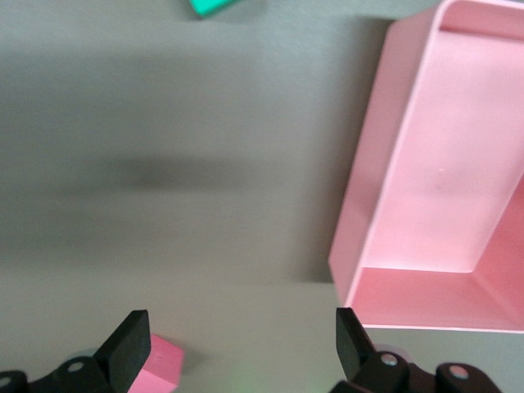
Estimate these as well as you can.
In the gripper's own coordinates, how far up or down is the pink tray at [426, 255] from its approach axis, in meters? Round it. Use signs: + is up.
-0.05
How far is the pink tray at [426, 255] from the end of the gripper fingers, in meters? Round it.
0.37
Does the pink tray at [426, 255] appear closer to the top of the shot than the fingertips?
yes
